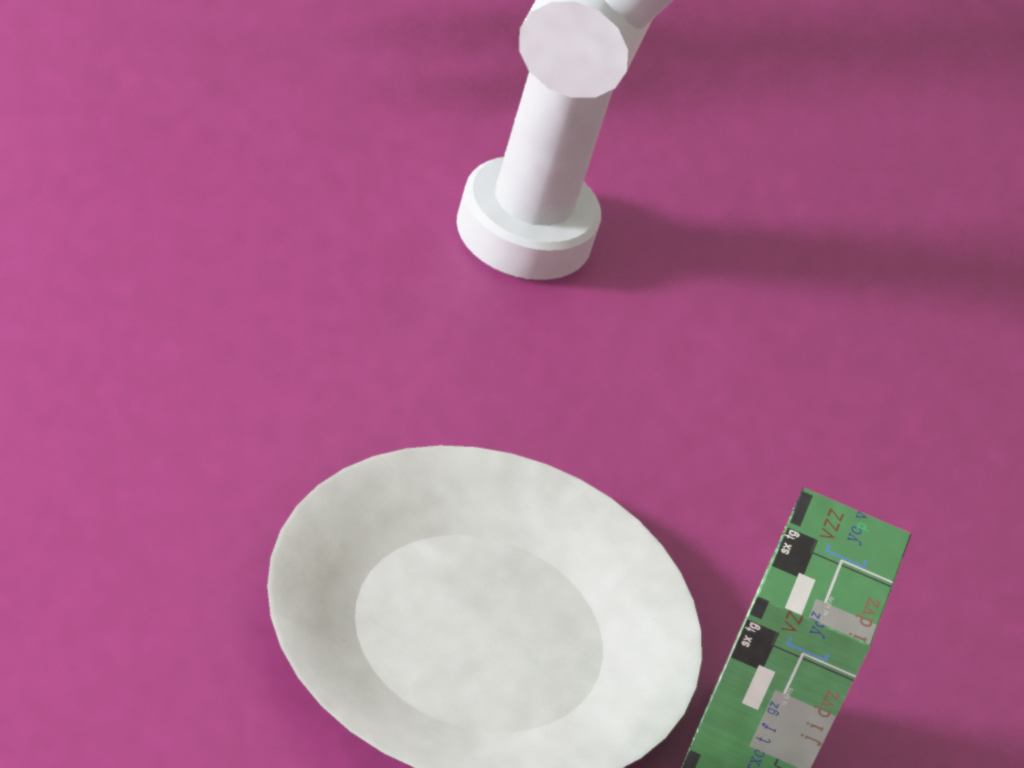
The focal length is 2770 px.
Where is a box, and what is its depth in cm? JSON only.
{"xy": [801, 639], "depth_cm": 147.3}
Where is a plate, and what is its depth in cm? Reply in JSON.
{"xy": [483, 613], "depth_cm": 164.4}
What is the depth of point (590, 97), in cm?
176.1
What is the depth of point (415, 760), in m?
1.53
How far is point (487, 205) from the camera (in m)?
1.86
